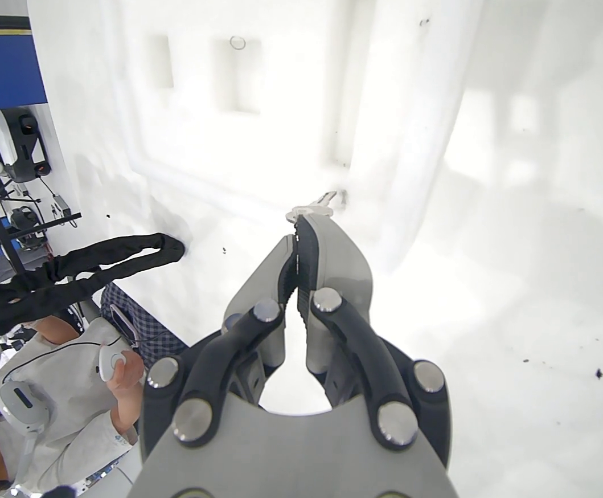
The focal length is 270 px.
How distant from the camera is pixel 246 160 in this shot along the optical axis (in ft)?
0.69

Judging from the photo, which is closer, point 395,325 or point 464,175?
point 464,175

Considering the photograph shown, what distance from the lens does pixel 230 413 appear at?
0.205ft

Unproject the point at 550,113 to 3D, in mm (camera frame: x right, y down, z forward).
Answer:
(126, -68, 123)

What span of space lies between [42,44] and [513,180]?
669 millimetres

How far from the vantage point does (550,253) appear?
15.1cm

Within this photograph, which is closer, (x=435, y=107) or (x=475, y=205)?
(x=435, y=107)

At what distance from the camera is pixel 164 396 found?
6.8cm

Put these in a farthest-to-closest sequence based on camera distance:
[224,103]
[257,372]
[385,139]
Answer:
[224,103] > [385,139] > [257,372]

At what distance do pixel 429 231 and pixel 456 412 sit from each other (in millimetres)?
180

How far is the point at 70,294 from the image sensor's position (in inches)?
10.49

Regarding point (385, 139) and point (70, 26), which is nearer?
point (385, 139)

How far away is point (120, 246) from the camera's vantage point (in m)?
0.36

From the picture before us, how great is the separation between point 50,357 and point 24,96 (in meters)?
1.67

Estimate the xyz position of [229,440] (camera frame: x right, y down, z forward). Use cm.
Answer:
(-1.5, 4.1, 5.8)

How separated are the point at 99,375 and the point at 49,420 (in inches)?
6.08

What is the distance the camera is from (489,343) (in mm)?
198

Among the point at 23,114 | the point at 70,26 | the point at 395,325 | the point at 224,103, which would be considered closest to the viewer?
the point at 224,103

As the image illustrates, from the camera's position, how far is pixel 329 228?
0.11 metres

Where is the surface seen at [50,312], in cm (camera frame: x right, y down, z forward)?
(-24.4, 6.2, 25.5)

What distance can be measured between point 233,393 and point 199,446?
0.01m

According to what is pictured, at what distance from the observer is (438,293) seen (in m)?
0.20

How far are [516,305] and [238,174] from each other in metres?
0.23
